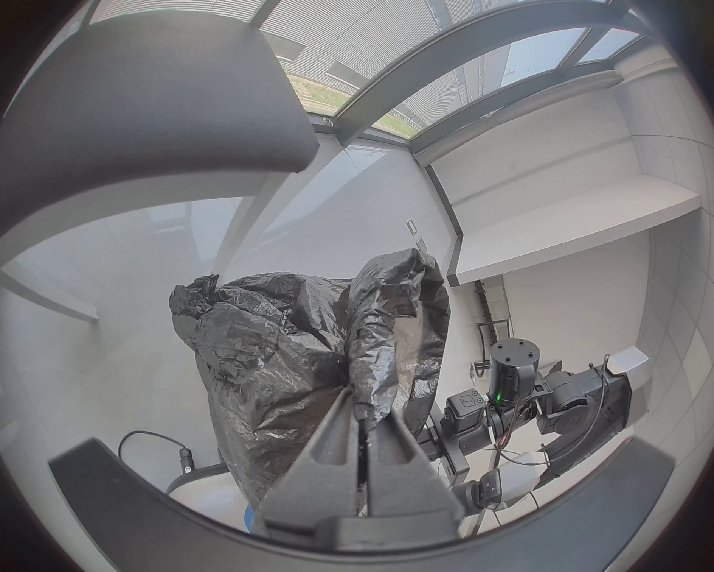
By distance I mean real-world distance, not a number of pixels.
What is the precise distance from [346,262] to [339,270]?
0.194ft

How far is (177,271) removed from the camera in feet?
1.225

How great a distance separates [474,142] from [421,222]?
147.6 cm

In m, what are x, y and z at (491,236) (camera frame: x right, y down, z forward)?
(1.528, -0.572, 1.928)

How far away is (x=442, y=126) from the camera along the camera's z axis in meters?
1.698

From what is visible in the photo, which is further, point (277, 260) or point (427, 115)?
point (427, 115)

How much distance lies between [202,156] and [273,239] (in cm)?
53.5

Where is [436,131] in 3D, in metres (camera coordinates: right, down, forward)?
(0.898, -1.743, 1.759)

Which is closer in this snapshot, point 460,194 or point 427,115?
point 427,115

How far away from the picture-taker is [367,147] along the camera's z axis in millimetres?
1260

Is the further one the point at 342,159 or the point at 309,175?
the point at 342,159

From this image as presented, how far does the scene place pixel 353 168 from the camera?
1.046m

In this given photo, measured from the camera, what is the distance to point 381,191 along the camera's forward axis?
3.958ft

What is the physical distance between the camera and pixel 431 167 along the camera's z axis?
7.274ft

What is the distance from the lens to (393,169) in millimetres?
1475

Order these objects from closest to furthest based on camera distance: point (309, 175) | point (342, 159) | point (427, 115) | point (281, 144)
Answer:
1. point (281, 144)
2. point (309, 175)
3. point (342, 159)
4. point (427, 115)

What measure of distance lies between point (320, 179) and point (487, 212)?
2359mm

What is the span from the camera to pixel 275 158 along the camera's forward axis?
14.0cm

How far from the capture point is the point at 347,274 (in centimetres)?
81.3

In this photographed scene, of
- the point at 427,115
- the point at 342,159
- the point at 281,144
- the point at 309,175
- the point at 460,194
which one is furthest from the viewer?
the point at 460,194

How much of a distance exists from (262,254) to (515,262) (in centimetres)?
176.2

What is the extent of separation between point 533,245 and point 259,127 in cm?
195.0

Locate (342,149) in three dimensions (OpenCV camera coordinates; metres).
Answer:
(-0.084, -0.809, 1.018)
